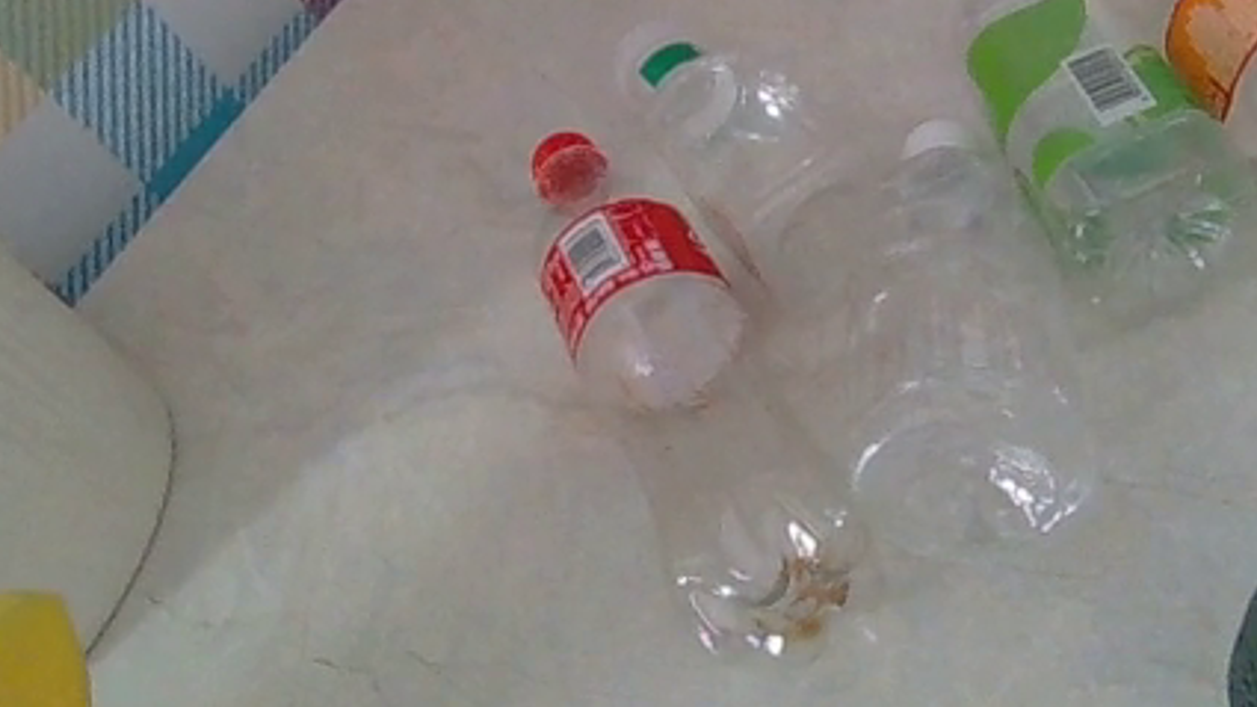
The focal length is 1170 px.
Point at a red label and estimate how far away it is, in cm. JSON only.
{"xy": [631, 241], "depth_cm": 40.4}
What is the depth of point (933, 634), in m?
0.330
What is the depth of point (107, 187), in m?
0.752
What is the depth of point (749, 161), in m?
0.425
